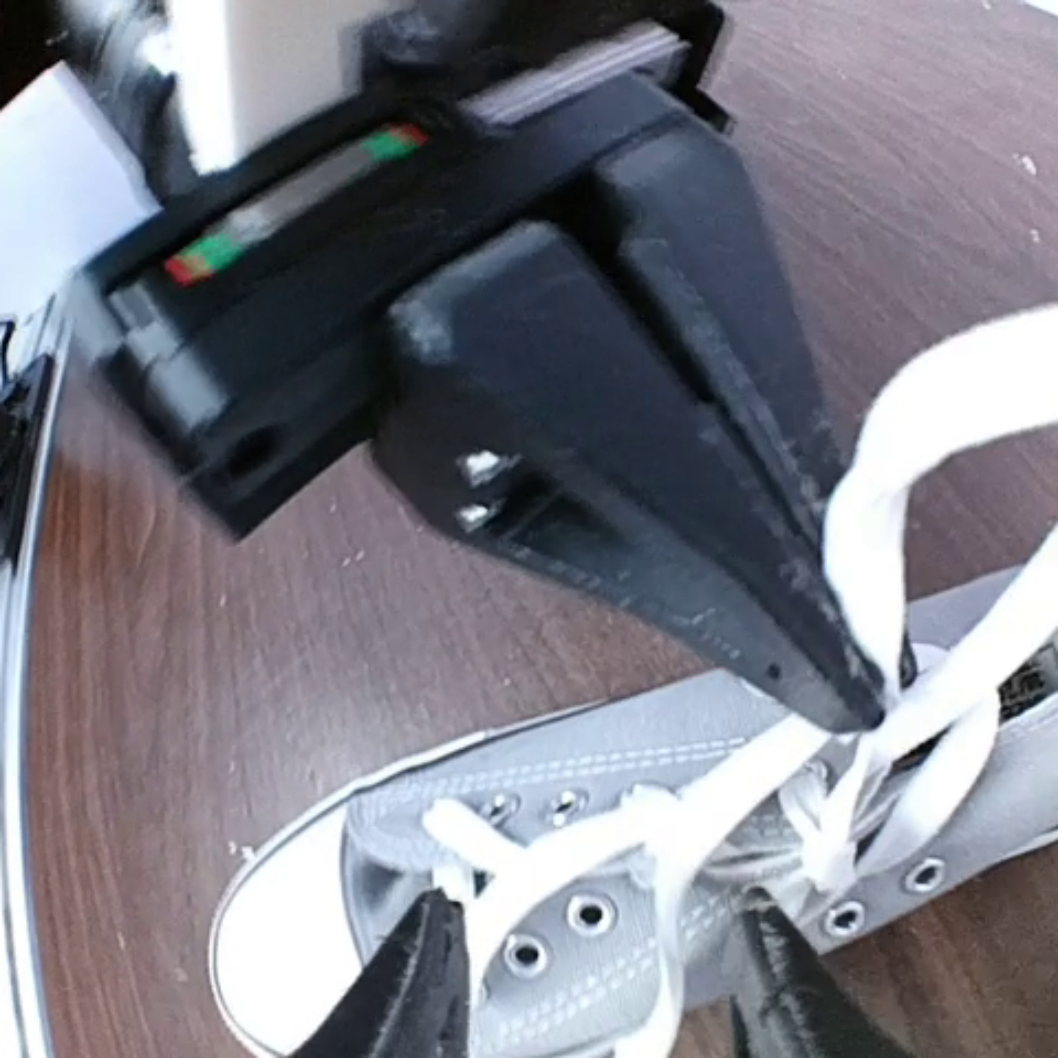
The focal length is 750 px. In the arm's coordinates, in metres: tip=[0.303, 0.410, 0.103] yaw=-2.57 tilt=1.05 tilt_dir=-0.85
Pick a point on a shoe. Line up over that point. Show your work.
Shoe: at (602, 838)
Going straight down, the gripper lands at: (647, 937)
Offset right in the picture ≈ -0.005 m
Offset up in the picture ≈ 0.018 m
Picture right, in the arm's axes = (cos(yaw), sin(yaw)) = (cos(-2.57), sin(-2.57)) = (-0.841, -0.541)
Picture up, in the arm's axes = (-sin(yaw), cos(yaw)) = (0.541, -0.841)
Move = offset right × picture right + offset up × picture up = -0.005 × (-0.841, -0.541) + 0.018 × (0.541, -0.841) = (0.014, -0.012) m
Target = tip + move = (0.303, 0.410) + (0.014, -0.012) = (0.317, 0.398) m
Distance to move = √(0.014² + (-0.012)²) = 0.018 m
Lined up before moving (within 0.02 m)? 0.018 < 0.02, so yes
